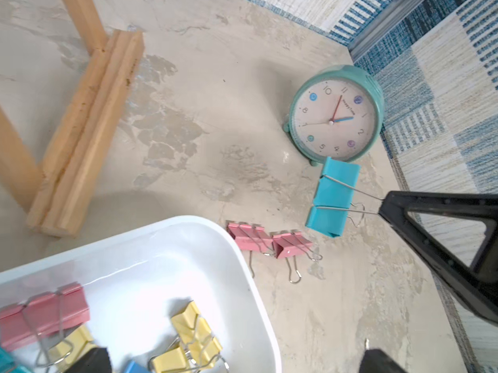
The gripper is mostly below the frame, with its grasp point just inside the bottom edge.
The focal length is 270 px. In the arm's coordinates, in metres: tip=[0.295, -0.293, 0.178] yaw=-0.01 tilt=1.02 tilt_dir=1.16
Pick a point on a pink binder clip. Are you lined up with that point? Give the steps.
Pink binder clip: pixel (48, 309)
Where the gripper would land if lowered vertically: (136, 350)
Gap right in the image ≈ -0.066 m
Gap up in the image ≈ 0.025 m
Image right, in the arm's axes = (cos(yaw), sin(yaw)) = (cos(-0.01), sin(-0.01)) = (1.000, -0.010)
Image up, in the arm's axes = (-sin(yaw), cos(yaw)) = (0.010, 1.000)
Move = gap right * image right + gap up * image up = -0.066 * (1.000, -0.010) + 0.025 * (0.010, 1.000) = (-0.066, 0.026) m
Target = tip + move = (0.295, -0.293) + (-0.066, 0.026) = (0.229, -0.267) m
Distance to move = sqrt((-0.066)^2 + 0.026^2) = 0.071 m
Lined up (within 0.02 m)? 0.071 >= 0.02, so no
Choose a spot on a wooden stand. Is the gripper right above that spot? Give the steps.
Wooden stand: pixel (51, 188)
Where the gripper would land if lowered vertically: (136, 350)
Gap right in the image ≈ -0.081 m
Gap up in the image ≈ 0.094 m
Image right, in the arm's axes = (cos(yaw), sin(yaw)) = (cos(-0.01), sin(-0.01)) = (1.000, -0.010)
Image up, in the arm's axes = (-sin(yaw), cos(yaw)) = (0.010, 1.000)
Move = gap right * image right + gap up * image up = -0.081 * (1.000, -0.010) + 0.094 * (0.010, 1.000) = (-0.080, 0.095) m
Target = tip + move = (0.295, -0.293) + (-0.080, 0.095) = (0.215, -0.198) m
Distance to move = sqrt((-0.080)^2 + 0.095^2) = 0.124 m
Lined up (within 0.02 m)? 0.124 >= 0.02, so no
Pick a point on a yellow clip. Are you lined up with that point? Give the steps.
Yellow clip: pixel (204, 347)
Where the gripper would land if lowered vertically: (136, 350)
Gap right in the image ≈ 0.052 m
Gap up in the image ≈ 0.002 m
Image right, in the arm's axes = (cos(yaw), sin(yaw)) = (cos(-0.01), sin(-0.01)) = (1.000, -0.010)
Image up, in the arm's axes = (-sin(yaw), cos(yaw)) = (0.010, 1.000)
Move = gap right * image right + gap up * image up = 0.052 * (1.000, -0.010) + 0.002 * (0.010, 1.000) = (0.052, 0.001) m
Target = tip + move = (0.295, -0.293) + (0.052, 0.001) = (0.347, -0.292) m
Distance to move = sqrt(0.052^2 + 0.001^2) = 0.052 m
Lined up (within 0.02 m)? 0.052 >= 0.02, so no
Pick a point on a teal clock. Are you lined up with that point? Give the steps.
Teal clock: pixel (334, 124)
Where the gripper would land if lowered vertically: (136, 350)
Gap right in the image ≈ 0.206 m
Gap up in the image ≈ 0.259 m
Image right, in the arm's axes = (cos(yaw), sin(yaw)) = (cos(-0.01), sin(-0.01)) = (1.000, -0.010)
Image up, in the arm's axes = (-sin(yaw), cos(yaw)) = (0.010, 1.000)
Move = gap right * image right + gap up * image up = 0.206 * (1.000, -0.010) + 0.259 * (0.010, 1.000) = (0.209, 0.257) m
Target = tip + move = (0.295, -0.293) + (0.209, 0.257) = (0.504, -0.036) m
Distance to move = sqrt(0.209^2 + 0.257^2) = 0.331 m
Lined up (within 0.02 m)? 0.331 >= 0.02, so no
